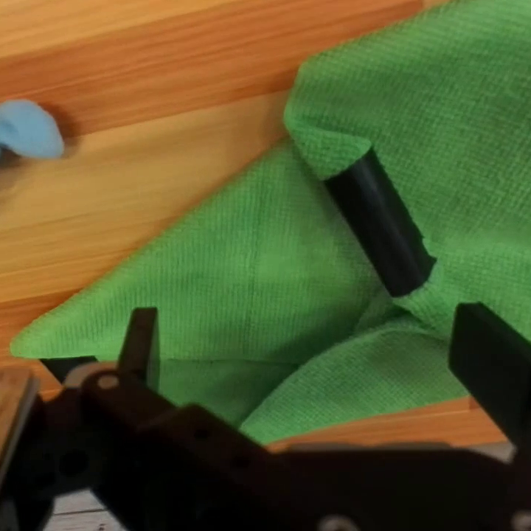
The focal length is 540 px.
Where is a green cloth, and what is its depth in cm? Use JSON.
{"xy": [476, 94], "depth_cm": 16.8}
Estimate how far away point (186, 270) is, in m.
0.215
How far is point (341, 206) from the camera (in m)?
0.183
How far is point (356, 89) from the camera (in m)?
0.176
